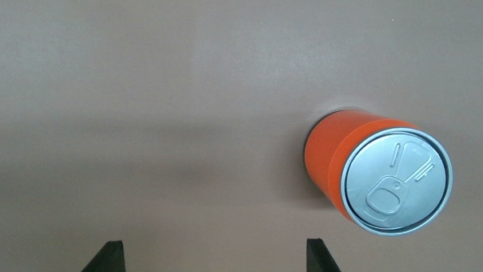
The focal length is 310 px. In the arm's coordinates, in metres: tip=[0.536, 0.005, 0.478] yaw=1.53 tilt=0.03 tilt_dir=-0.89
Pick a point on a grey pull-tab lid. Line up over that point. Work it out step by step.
Grey pull-tab lid: at (395, 181)
Where the gripper would land: (234, 129)
Offset right in the image ≈ 0.236 m
Offset up in the image ≈ -0.051 m
Image right, in the arm's axes = (cos(yaw), sin(yaw)) = (cos(1.53), sin(1.53)) = (0.041, 0.999)
Image up, in the arm's axes = (-sin(yaw), cos(yaw)) = (-0.999, 0.041)
Move = offset right × image right + offset up × image up = 0.236 × (0.041, 0.999) + (-0.051) × (-0.999, 0.041) = (0.061, 0.234) m
Goal = tip + move = (0.536, 0.005) + (0.061, 0.234) = (0.597, 0.239) m
Distance to move = √(0.061² + 0.234²) = 0.242 m
Lined up before moving (within 0.02 m)? 0.242 ≥ 0.02, so no
